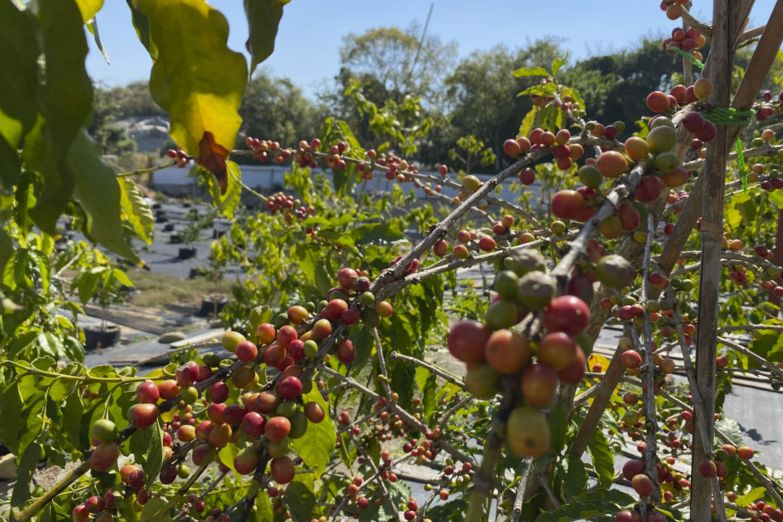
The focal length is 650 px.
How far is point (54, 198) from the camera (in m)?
0.336
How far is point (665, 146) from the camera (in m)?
0.410
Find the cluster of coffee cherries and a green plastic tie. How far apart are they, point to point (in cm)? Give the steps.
Cluster of coffee cherries: at (516, 350), depth: about 29.5 cm
Green plastic tie: at (742, 166), depth: about 61.9 cm
Offset in the image plane: about 30.6 cm
Depth offset = 61.9 - 29.5 = 32.4 cm
Distance = sqrt(offset in the image plane^2 + depth offset^2) = sqrt(30.6^2 + 32.4^2) = 44.6 cm
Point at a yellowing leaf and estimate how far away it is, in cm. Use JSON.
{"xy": [317, 437], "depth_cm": 54.3}
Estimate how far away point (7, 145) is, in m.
0.351
